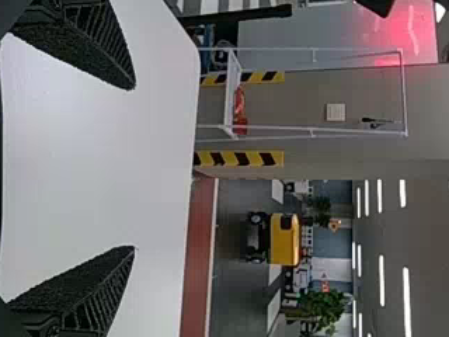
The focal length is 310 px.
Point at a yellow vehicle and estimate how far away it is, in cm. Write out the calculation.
Pixel: (274, 233)
Opposite edges: (272, 263), (275, 214)
Size in the image = √((275 - 272)² + (263 - 214)²) = 49 px
True size ≈ 72.1 cm
Distance from the camera = focal length × true size / size in the image = 310 × 72.1 / 49 = 456.1 cm
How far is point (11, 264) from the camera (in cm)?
25.9
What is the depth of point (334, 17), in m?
2.590
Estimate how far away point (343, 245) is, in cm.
1182.1
